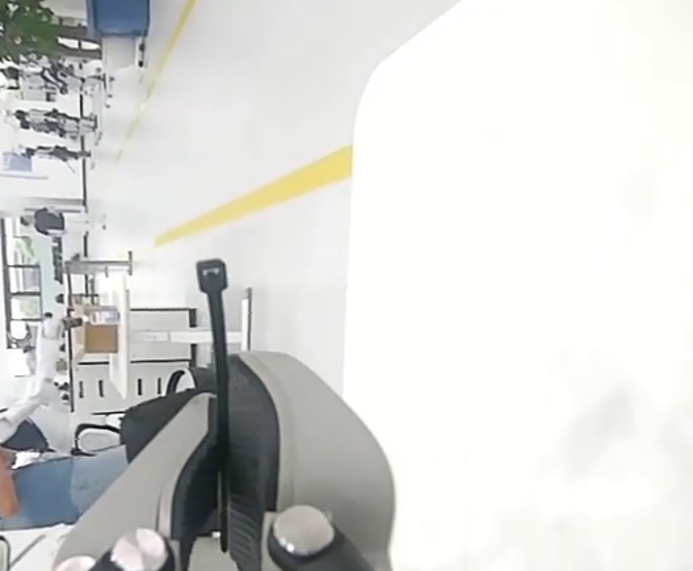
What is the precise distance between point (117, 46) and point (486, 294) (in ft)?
18.42

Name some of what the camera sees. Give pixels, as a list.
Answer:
- zip tie (211, 276)

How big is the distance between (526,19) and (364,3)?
1766 mm

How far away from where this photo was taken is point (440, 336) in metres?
0.43

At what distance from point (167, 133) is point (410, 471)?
429.3 cm

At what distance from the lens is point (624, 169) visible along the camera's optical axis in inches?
12.65

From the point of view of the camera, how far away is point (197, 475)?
9.9 centimetres

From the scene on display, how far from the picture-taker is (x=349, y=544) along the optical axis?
8.3cm

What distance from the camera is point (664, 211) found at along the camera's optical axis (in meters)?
0.30

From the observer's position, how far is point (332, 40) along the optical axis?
2189 millimetres

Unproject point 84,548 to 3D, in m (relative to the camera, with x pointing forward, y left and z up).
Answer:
(0.080, 0.040, -0.041)

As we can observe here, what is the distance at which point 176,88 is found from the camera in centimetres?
416.6

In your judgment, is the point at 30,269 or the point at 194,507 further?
the point at 30,269

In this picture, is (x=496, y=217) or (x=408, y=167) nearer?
(x=496, y=217)

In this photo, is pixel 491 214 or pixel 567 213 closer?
pixel 567 213

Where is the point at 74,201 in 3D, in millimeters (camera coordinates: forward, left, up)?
(6312, 3059, 930)

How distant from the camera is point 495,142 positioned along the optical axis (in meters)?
0.40

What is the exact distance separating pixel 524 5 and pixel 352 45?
1.78 m
